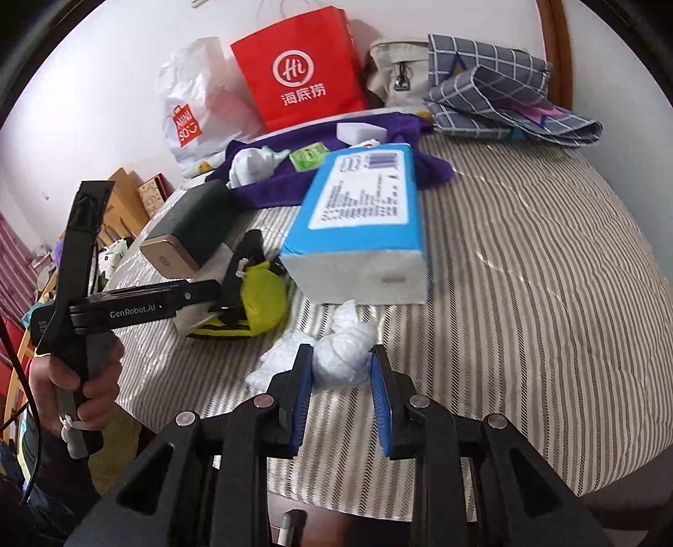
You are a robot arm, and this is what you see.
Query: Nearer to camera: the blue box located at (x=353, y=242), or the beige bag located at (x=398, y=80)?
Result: Should be the blue box.
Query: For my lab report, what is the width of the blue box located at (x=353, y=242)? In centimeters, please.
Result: About 8.5 cm.
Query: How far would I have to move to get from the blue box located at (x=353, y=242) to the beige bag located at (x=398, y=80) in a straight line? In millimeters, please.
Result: Best guess: 441 mm.
